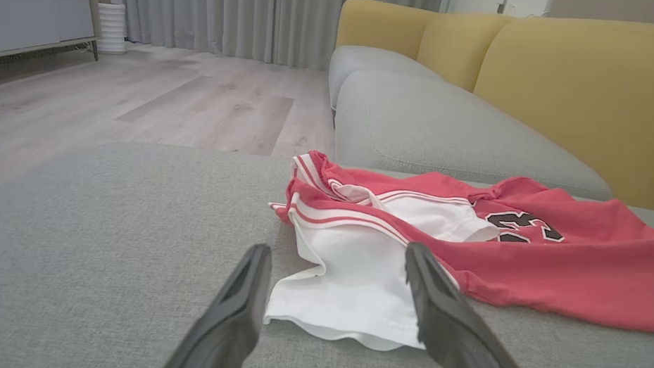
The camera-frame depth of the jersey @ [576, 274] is 0.29 metres.
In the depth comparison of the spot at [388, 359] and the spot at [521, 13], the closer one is the spot at [388, 359].
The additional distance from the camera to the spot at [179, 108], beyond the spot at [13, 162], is 0.74 metres.
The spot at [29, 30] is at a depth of 1.97 metres.
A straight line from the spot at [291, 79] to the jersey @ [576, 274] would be 2.97 metres long.
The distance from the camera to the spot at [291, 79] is 3.05 metres.
